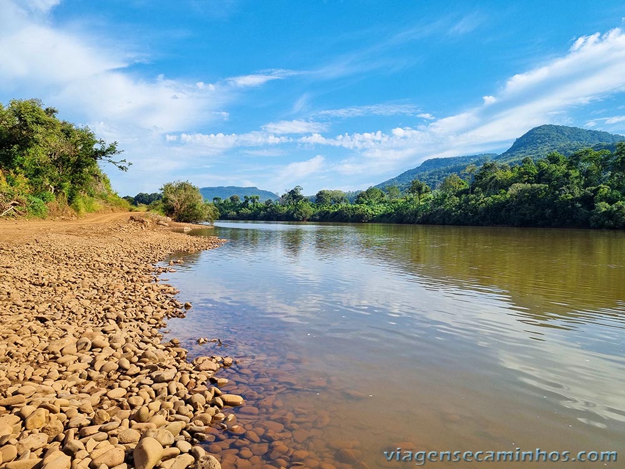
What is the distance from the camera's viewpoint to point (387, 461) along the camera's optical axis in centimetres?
446

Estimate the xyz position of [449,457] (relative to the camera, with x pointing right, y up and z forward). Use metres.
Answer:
(1.63, -2.67, 4.56)

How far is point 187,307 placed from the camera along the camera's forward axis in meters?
11.3

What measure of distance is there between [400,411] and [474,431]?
0.99m

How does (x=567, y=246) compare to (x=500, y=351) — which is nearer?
(x=500, y=351)

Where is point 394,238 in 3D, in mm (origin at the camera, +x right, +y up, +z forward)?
(9605, -475, 44531)

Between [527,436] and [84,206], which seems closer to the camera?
[527,436]

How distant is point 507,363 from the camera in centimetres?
728

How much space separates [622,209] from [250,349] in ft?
229

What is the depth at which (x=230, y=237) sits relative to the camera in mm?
43156

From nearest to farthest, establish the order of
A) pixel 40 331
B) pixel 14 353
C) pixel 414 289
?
1. pixel 14 353
2. pixel 40 331
3. pixel 414 289

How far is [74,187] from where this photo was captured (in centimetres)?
3556

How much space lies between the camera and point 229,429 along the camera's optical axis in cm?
497

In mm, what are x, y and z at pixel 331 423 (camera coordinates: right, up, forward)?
(262, -2591, 5238)

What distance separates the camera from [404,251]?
95.2 feet

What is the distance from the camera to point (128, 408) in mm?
5027

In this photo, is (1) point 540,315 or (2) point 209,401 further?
(1) point 540,315

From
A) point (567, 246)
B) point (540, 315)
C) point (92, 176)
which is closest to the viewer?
point (540, 315)

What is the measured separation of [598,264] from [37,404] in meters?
25.1

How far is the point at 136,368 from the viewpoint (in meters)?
6.20

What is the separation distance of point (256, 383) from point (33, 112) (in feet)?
114

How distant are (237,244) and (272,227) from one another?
44407mm

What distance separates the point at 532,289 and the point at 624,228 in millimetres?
60399
